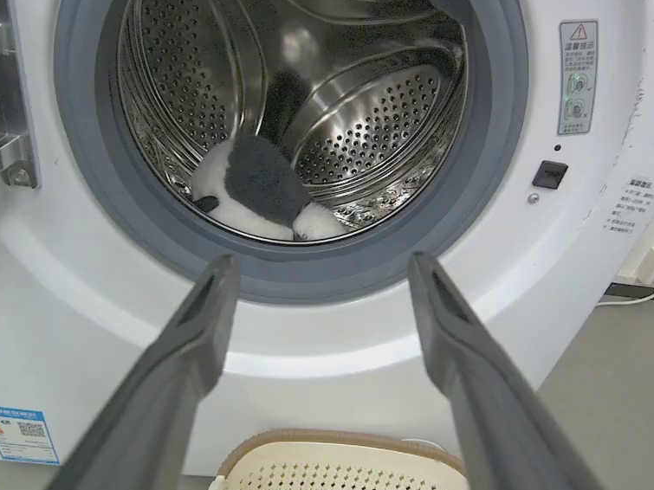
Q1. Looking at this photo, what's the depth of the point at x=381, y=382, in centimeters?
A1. 43.7

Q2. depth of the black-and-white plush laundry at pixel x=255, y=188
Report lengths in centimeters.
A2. 48.0

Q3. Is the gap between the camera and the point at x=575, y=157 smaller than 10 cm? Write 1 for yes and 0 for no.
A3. 0

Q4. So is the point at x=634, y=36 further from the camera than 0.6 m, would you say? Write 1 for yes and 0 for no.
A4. 0

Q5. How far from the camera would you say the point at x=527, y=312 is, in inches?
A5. 15.4

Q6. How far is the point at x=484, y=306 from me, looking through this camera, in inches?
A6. 15.6

